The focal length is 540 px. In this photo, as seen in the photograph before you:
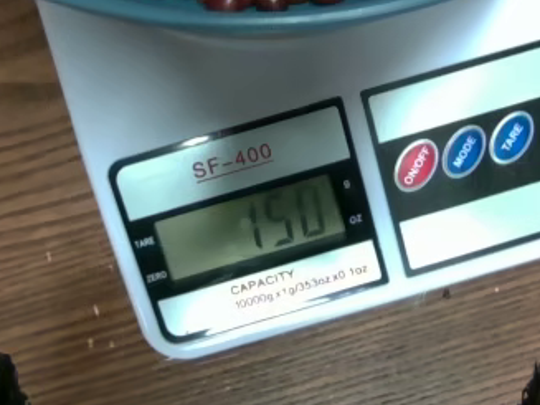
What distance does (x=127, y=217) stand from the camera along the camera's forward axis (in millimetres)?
153

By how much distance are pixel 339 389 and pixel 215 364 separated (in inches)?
1.62

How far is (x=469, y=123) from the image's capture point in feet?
0.496

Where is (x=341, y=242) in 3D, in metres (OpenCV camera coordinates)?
(0.021, 0.011, 0.156)

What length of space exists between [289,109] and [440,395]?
0.348ft

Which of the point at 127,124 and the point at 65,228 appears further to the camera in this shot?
the point at 65,228

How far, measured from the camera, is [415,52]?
148 mm

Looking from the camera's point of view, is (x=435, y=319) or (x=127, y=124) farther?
(x=435, y=319)

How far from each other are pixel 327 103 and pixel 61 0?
91 millimetres

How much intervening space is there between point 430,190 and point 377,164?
0.018 meters

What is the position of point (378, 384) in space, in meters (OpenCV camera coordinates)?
(0.036, 0.059, 0.175)

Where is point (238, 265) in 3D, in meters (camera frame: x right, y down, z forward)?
(-0.009, 0.018, 0.156)

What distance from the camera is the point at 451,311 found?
0.571 feet

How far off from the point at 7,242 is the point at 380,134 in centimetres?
12.1

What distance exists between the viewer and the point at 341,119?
150 mm

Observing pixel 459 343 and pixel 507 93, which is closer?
pixel 507 93

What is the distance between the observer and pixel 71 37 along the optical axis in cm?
14.7

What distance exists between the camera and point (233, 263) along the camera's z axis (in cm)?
15.6

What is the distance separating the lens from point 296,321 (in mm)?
159

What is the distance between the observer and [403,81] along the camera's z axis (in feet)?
0.489

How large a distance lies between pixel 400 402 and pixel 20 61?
164mm
